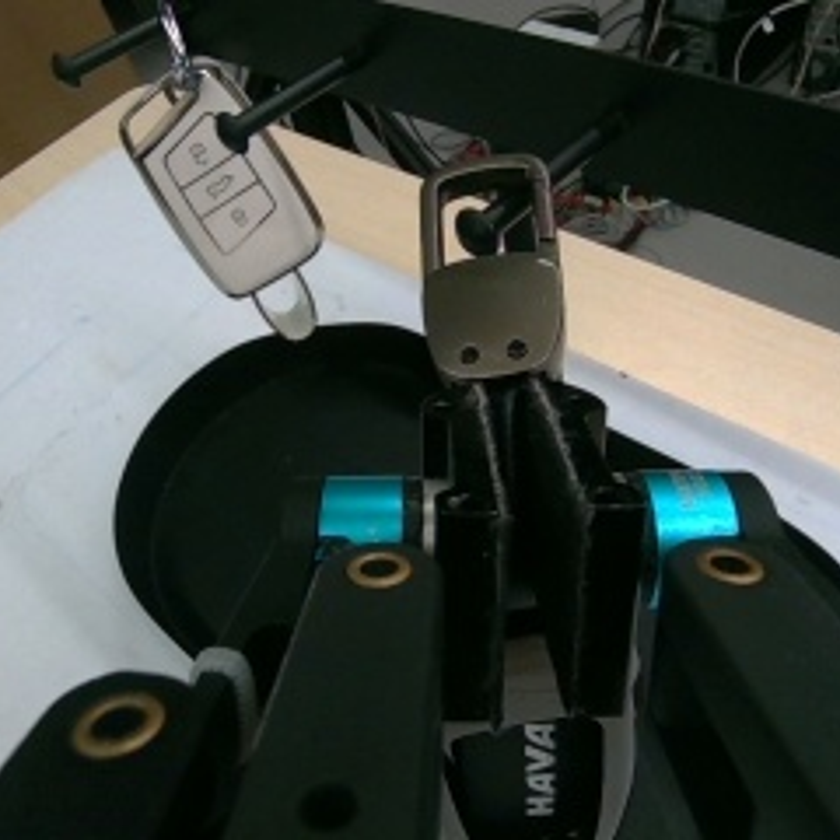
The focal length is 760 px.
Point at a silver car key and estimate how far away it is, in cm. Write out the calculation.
Position in the image: (232, 201)
Opposite edges: (183, 237), (289, 169)
Apparent size = sqrt((289 - 183)^2 + (237 - 169)^2) = 126 px
Physical size: about 3.7 cm
Distance from the camera = focal length * physical size / apparent size = 760 * 3.7 / 126 = 22.3 cm
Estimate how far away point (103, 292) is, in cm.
42.6
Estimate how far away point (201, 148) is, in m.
0.214
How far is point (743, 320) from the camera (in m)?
0.363
